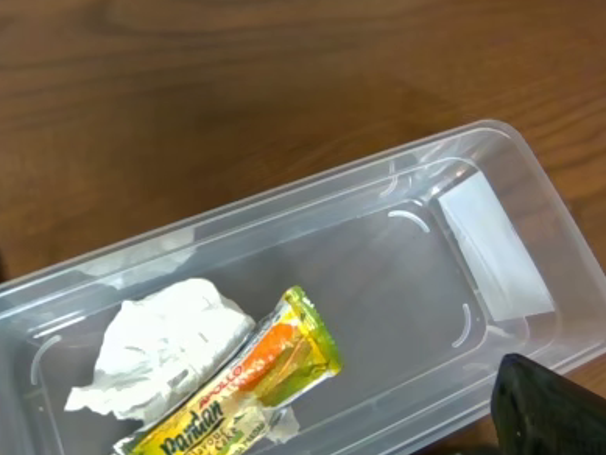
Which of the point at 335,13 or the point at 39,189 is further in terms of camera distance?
the point at 335,13

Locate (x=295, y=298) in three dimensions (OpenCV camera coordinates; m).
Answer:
(-0.005, 0.040, 0.289)

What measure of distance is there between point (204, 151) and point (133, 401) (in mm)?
173

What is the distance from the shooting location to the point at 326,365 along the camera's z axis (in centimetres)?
28.8

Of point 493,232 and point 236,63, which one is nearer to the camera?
point 493,232

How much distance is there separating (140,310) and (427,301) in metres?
0.192

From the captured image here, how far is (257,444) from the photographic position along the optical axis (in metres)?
0.302

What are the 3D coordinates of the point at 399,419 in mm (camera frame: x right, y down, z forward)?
(59, 121, 332)

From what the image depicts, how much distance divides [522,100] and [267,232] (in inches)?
9.81

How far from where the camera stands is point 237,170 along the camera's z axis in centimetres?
35.6

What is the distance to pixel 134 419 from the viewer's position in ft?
0.947

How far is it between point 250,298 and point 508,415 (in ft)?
0.820

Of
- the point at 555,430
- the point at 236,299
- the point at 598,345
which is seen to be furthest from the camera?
the point at 236,299

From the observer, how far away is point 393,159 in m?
0.281

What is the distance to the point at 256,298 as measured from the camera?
13.10 inches

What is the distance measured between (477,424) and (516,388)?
0.931ft

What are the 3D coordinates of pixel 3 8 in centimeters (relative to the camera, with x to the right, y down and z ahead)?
(-22.5, -16.6, 35.0)

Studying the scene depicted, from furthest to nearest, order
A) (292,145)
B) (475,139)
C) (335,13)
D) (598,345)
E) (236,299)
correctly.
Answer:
(335,13) → (292,145) → (236,299) → (475,139) → (598,345)

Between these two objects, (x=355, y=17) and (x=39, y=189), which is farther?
(x=355, y=17)

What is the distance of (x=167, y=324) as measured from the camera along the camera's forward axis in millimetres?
289

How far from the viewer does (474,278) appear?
0.359m

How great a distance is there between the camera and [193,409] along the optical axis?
273mm

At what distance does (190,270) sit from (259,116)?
0.420 feet
